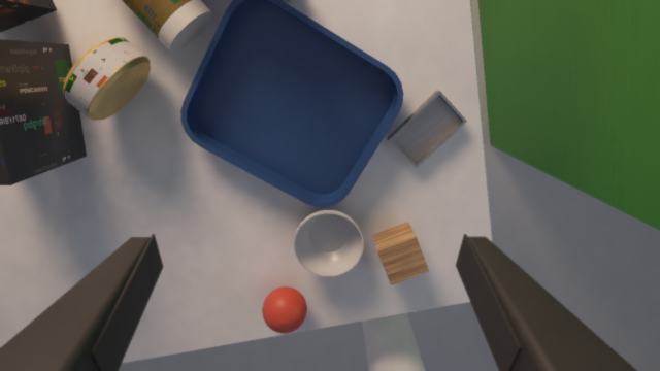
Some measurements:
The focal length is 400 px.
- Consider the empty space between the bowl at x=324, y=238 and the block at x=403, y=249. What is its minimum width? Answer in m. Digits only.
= 0.015
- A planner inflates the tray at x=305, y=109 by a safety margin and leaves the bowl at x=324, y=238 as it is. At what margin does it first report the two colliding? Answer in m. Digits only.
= 0.004
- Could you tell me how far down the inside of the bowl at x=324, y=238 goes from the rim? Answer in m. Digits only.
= 0.031
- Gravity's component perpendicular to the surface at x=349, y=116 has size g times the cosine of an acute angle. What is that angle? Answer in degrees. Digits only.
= 0
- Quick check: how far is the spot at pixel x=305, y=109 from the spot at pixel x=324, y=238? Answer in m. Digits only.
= 0.161
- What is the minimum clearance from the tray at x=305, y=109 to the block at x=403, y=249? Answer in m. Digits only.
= 0.070
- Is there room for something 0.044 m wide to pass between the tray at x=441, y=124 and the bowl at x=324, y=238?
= yes
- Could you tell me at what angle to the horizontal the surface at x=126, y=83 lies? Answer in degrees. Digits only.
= 90
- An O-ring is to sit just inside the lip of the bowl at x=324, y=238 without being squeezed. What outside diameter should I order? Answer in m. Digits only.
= 0.080
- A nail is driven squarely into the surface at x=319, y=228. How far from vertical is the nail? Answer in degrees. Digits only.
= 0
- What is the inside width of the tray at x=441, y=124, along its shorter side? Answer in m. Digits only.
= 0.042
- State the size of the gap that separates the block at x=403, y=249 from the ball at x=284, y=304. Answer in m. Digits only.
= 0.109
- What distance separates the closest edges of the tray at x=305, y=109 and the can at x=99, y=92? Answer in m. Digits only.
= 0.047
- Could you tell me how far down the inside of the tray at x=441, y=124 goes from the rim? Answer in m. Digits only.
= 0.011
